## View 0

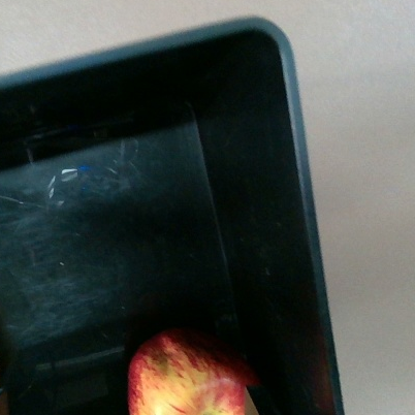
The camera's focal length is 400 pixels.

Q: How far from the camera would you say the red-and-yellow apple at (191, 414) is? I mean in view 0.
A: It's roughly 188 mm from the lens.
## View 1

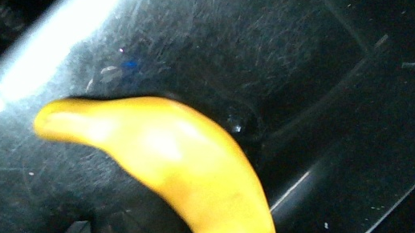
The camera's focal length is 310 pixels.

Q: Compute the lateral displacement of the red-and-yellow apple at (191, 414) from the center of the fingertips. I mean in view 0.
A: For the red-and-yellow apple at (191, 414): 28 mm right.
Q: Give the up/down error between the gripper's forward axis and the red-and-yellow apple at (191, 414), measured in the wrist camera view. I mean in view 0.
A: Estimate: 20 mm down.
